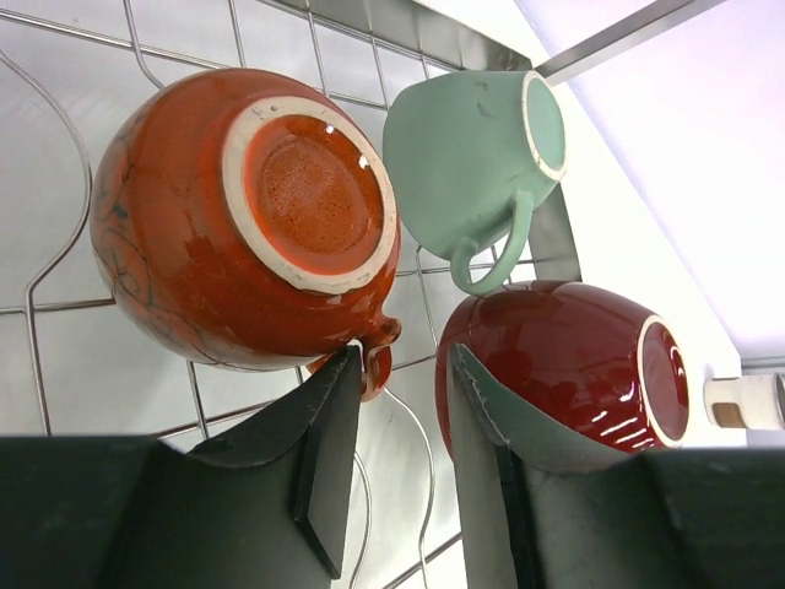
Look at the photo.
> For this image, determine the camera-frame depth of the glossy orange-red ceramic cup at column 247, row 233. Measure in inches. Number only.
3.8
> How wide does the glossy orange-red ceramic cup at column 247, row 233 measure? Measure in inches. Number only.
2.8
